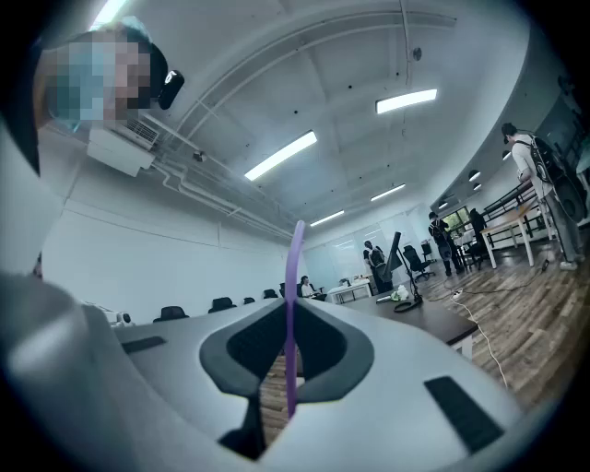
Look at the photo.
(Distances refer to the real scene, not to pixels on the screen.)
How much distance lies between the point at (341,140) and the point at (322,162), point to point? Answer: 75 centimetres.
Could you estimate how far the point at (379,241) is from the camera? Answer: 470 centimetres.
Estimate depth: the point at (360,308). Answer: 115 centimetres.
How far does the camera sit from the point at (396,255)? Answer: 84 centimetres.
